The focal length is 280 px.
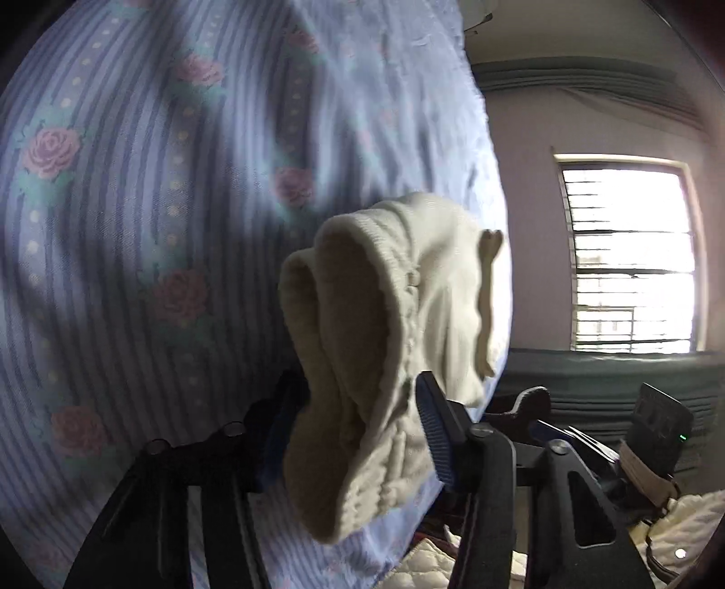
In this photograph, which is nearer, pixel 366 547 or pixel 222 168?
pixel 222 168

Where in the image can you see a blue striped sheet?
(136,227)

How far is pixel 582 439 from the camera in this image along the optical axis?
19.4cm

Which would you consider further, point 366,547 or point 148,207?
point 366,547

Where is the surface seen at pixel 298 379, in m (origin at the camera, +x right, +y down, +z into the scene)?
(-0.024, 0.028, 0.106)

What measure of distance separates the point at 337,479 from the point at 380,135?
194mm

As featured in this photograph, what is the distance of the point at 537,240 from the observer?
1.565m

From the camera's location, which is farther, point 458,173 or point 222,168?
point 458,173

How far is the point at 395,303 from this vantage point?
9.3cm

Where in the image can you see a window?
[630,258]

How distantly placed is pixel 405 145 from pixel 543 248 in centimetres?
182.9

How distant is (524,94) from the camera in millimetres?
1358

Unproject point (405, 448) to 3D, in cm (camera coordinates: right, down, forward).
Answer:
(2.2, 6.8, 12.2)

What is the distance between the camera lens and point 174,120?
0.062m

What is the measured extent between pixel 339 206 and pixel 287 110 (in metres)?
0.054

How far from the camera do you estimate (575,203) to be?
1.475 m

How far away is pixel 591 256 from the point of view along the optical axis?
4.769 ft

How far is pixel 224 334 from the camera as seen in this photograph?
0.087m

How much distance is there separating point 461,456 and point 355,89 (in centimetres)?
19.3
